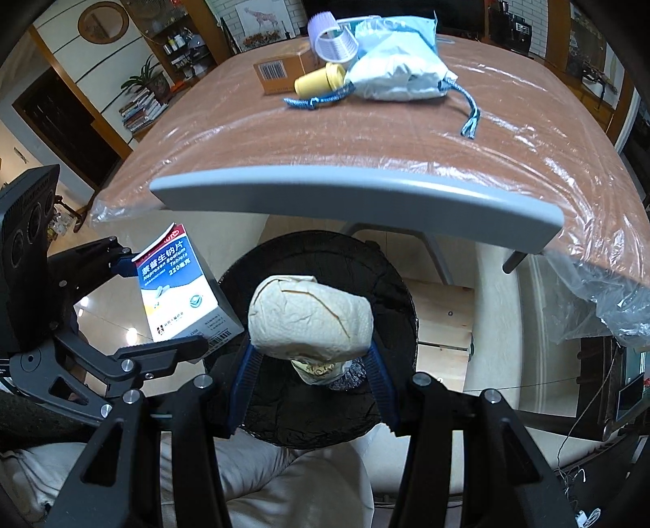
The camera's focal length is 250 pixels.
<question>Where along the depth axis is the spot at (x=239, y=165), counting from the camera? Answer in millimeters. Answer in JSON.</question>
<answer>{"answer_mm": 175}</answer>
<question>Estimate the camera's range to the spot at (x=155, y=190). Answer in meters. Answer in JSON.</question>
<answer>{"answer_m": 0.174}</answer>
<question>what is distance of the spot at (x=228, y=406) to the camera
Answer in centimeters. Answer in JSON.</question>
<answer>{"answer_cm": 6.8}</answer>
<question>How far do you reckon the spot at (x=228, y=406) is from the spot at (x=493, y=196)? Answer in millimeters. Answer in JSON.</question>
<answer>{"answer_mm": 141}</answer>
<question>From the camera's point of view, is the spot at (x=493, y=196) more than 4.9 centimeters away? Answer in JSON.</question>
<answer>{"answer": true}</answer>
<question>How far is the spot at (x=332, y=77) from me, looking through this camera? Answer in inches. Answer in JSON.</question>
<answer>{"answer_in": 6.2}</answer>
